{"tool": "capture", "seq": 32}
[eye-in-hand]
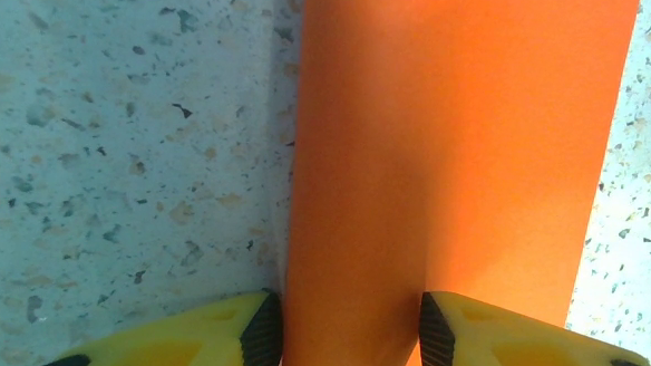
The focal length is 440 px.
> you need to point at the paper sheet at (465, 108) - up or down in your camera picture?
Up.
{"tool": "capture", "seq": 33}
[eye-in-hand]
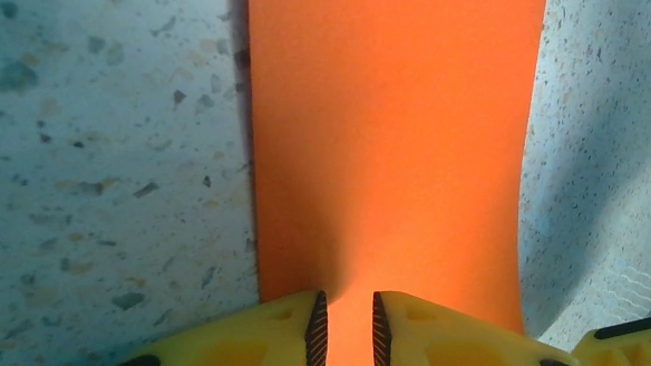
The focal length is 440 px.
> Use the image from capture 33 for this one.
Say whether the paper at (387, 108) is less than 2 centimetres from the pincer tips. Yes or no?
No.
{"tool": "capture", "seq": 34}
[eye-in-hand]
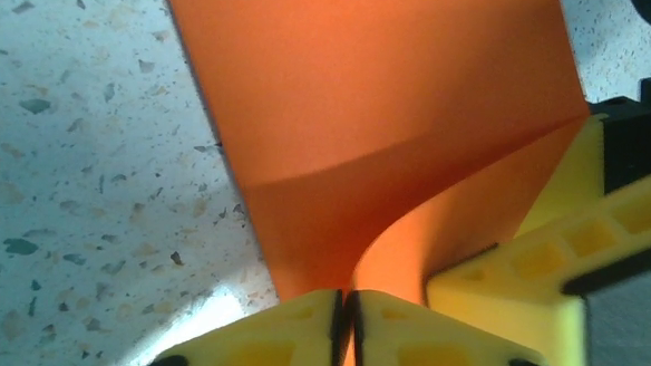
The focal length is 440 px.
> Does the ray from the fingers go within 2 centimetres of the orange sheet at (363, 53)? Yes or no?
No.
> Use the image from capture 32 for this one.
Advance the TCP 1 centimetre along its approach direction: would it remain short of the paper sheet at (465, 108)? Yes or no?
Yes.
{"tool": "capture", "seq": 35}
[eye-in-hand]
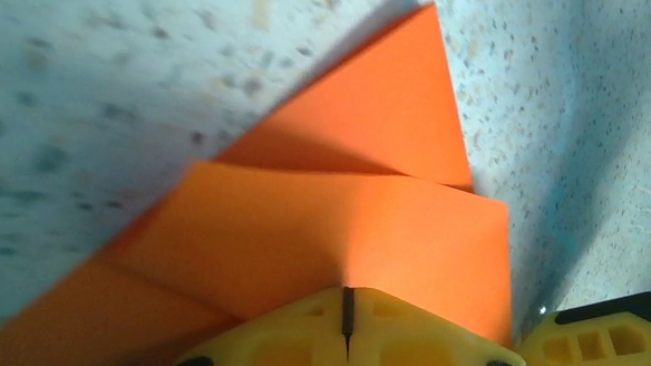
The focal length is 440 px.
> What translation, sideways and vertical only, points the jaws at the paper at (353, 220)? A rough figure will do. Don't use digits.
Zero centimetres right and two centimetres up.
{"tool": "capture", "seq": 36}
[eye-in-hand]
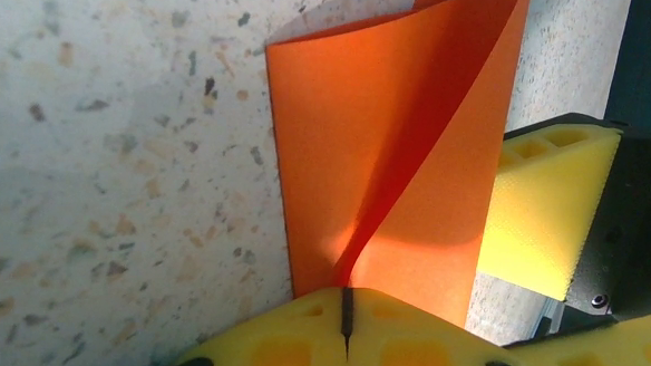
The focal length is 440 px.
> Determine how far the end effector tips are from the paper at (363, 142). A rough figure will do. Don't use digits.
Four centimetres.
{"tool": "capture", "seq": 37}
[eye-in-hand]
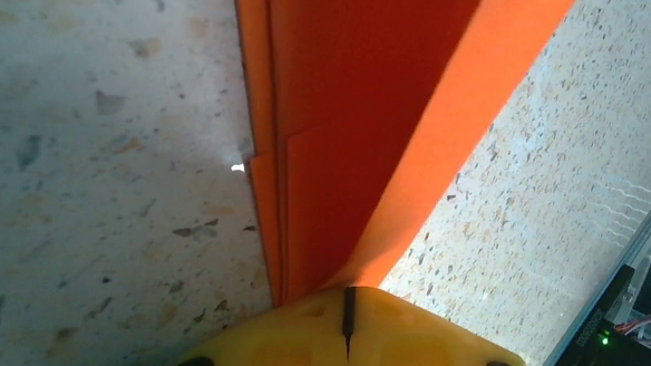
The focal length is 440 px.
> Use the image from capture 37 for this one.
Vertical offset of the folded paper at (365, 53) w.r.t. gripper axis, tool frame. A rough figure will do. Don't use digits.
Six centimetres up.
